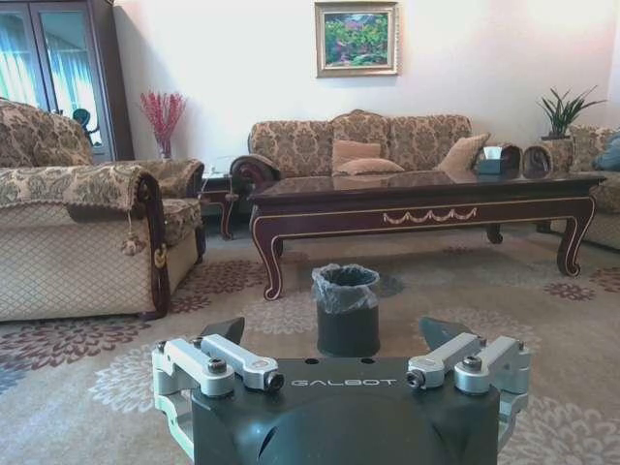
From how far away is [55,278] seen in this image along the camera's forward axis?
5.164 ft

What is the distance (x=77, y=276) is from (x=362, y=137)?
2.67 meters

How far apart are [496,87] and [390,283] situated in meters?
2.91

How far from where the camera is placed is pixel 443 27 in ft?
12.01

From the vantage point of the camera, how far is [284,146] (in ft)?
11.42

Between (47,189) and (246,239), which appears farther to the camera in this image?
(246,239)

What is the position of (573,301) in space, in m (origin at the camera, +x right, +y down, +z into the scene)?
(1.150, 0.281, 1.662)

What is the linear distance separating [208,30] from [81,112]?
1357 mm

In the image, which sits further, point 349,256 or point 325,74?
point 325,74

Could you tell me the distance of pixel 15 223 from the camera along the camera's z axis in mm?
1422

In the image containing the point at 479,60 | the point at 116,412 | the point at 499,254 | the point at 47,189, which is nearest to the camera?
the point at 116,412

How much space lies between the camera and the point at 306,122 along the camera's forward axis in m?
3.53

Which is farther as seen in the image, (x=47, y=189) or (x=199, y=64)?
(x=199, y=64)

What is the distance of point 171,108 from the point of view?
140.38 inches

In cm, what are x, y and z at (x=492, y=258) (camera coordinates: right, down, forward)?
(110.6, 12.6, 232.7)

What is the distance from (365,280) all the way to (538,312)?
30.26 inches

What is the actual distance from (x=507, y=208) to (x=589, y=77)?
3137 mm

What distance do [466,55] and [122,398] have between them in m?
4.03

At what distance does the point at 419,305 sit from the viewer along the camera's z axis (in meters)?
1.71

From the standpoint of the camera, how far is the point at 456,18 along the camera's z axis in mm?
3653

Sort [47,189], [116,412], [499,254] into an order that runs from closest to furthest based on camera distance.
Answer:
[116,412] < [47,189] < [499,254]

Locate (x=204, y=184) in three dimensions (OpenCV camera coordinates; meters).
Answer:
(-0.838, -0.417, 2.996)

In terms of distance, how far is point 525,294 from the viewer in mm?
1771
